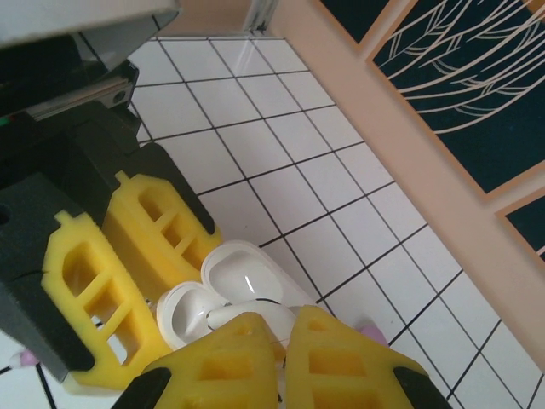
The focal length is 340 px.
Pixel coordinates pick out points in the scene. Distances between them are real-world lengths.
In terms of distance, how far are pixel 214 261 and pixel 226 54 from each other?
60.8 centimetres

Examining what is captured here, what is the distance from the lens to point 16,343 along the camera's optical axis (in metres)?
0.291

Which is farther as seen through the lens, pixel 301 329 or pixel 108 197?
pixel 108 197

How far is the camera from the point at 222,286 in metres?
0.112

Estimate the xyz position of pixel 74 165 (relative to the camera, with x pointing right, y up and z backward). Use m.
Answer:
(-0.059, 0.013, -0.100)

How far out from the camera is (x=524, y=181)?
0.500m

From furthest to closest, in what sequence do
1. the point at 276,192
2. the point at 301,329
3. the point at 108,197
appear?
the point at 276,192 > the point at 108,197 > the point at 301,329

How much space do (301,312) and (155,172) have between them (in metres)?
0.065

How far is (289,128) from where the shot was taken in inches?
23.55

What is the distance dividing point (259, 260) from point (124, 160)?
0.174 ft

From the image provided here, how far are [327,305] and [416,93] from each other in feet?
1.290

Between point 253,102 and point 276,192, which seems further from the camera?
point 253,102

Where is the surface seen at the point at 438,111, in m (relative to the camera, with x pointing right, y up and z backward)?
(0.279, 0.162, -0.558)

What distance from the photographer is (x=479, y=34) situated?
48.4 centimetres

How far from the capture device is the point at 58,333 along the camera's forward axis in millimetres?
82

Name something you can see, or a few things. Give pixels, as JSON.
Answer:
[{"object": "earbud", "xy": [230, 316]}]

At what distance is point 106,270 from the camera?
0.307 ft

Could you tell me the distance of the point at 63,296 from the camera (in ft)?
0.275
